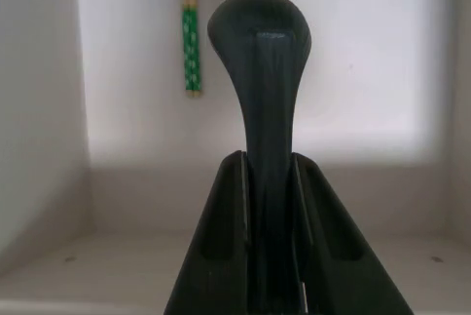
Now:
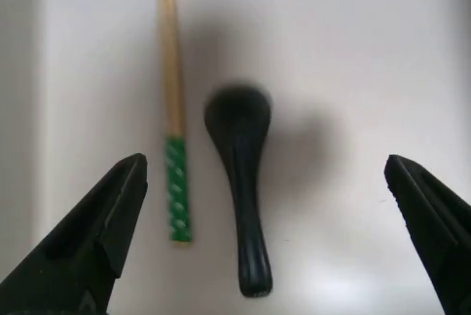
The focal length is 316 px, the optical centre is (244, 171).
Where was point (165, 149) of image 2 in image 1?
[182, 18]
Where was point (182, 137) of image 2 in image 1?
[195, 8]
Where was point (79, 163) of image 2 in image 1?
[111, 24]
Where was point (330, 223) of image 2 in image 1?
[308, 85]
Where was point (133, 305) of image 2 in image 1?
[156, 140]
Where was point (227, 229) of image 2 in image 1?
[228, 85]
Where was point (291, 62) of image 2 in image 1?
out of view
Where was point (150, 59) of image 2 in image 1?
out of view
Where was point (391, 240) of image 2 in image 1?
[352, 100]
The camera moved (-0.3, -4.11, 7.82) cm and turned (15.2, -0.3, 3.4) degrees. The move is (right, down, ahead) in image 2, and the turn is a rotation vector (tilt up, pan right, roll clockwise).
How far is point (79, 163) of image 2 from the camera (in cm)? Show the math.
Same point in image 1: (111, 24)
Lens distortion: small
With the camera's turn undone = (111, 24) rotated by (-15.2, 0.3, -3.4) degrees = (118, 124)
Shift in x = 118 − 79 = 39 px
Pixels from centre = 118 − 244 = -126 px
Depth = (focal length × move right − pixels from centre × move ahead) / shift = (316 × (-0.3) − (-126) × 7.82) / 39 = (-94.8 − (-985.32)) / 39 = 890.52 / 39 = 22.8 cm
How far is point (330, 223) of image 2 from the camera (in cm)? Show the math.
Same point in image 1: (308, 85)
Lens distortion: small
With the camera's turn undone = (308, 85) rotated by (-15.2, 0.3, -3.4) degrees = (305, 167)
Shift in y = 167 − 223 = -56 px
Pixels from centre = 167 − 171 = -4 px
Depth = (focal length × move down − pixels from centre × move ahead) / shift = (316 × (-4.11) − (-4) × 7.82) / (-56) = (-1298.76 − (-31.28)) / (-56) = -1267.48 / (-56) = 22.6 cm
